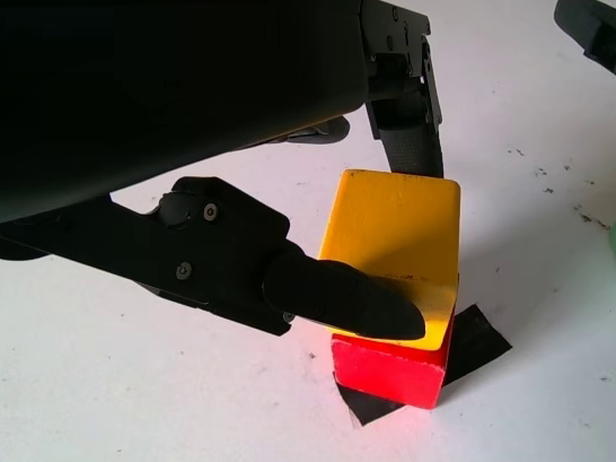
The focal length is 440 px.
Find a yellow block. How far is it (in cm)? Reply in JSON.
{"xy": [392, 228], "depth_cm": 14.5}
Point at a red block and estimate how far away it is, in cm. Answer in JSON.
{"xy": [389, 371], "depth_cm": 18.1}
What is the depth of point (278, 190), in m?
0.294
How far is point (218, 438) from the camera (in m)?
0.197
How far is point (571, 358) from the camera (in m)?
0.210
